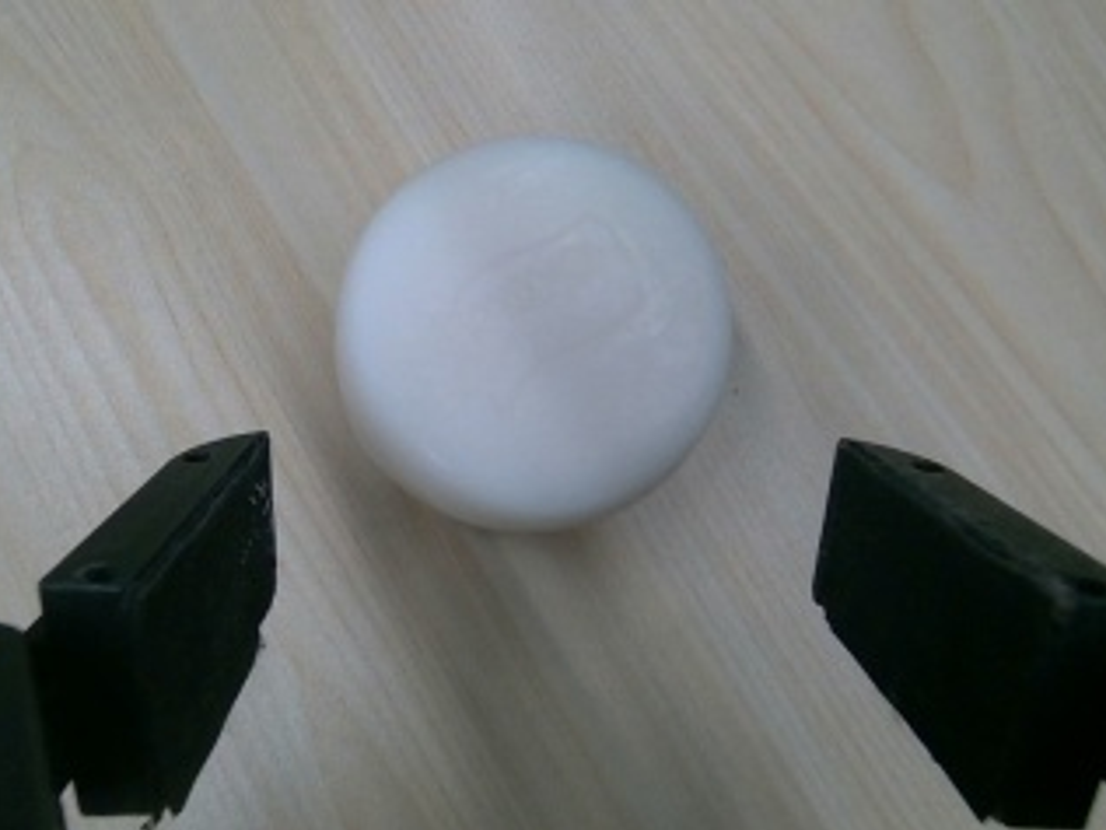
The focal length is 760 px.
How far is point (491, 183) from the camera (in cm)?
12.2
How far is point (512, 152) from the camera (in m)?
0.123
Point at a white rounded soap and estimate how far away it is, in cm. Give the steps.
Position in the image: (537, 306)
Endpoints: (337, 334), (729, 334)
Size in pixels = 729 − 337 = 392 px
Real size ≈ 6.2 cm
Distance from the camera = focal length × real size / size in pixels = 760 × 6.2 / 392 = 12.0 cm
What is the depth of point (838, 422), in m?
0.155
